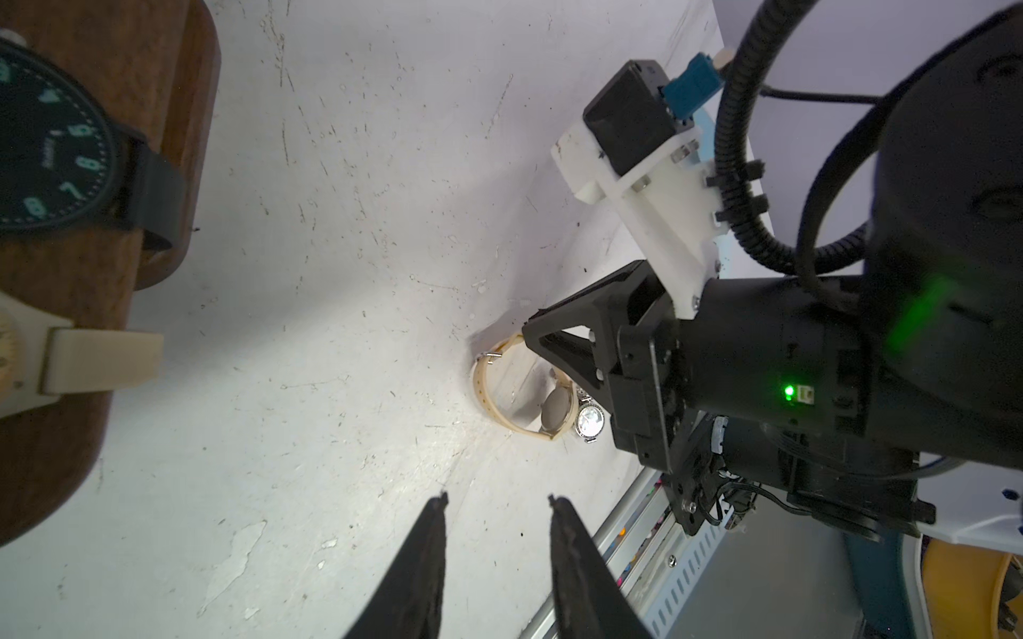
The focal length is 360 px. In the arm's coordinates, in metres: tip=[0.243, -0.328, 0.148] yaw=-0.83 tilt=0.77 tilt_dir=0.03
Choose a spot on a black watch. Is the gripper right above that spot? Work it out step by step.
Black watch: at (83, 169)
Spot straight below the gripper: (383, 428)
Error right in the picture ≈ -0.094 m
Error up in the picture ≈ 0.083 m
Picture right, in the arm's axes = (cos(yaw), sin(yaw)) = (cos(-0.83), sin(-0.83)) = (0.675, -0.738)
Picture up, in the arm's axes = (-sin(yaw), cos(yaw)) = (0.738, 0.675)
Move = error right · picture right + error up · picture up = -0.094 · (0.675, -0.738) + 0.083 · (0.738, 0.675) = (-0.002, 0.125) m
New position = tip + move = (0.243, -0.328) + (-0.002, 0.125) = (0.241, -0.203) m
Length of the move = √((-0.002)² + 0.125²) = 0.125 m
Lined up (within 0.02 m)? 0.125 ≥ 0.02, so no
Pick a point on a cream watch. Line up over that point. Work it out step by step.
Cream watch: at (97, 362)
Spot straight below the gripper: (383, 428)
Error right in the picture ≈ -0.091 m
Error up in the picture ≈ 0.040 m
Picture right, in the arm's axes = (cos(yaw), sin(yaw)) = (cos(-0.83), sin(-0.83)) = (0.675, -0.738)
Picture up, in the arm's axes = (-sin(yaw), cos(yaw)) = (0.738, 0.675)
Move = error right · picture right + error up · picture up = -0.091 · (0.675, -0.738) + 0.040 · (0.738, 0.675) = (-0.032, 0.094) m
New position = tip + move = (0.243, -0.328) + (-0.032, 0.094) = (0.211, -0.234) m
Length of the move = √((-0.032)² + 0.094²) = 0.099 m
Lined up already (within 0.02 m)? 0.099 ≥ 0.02, so no
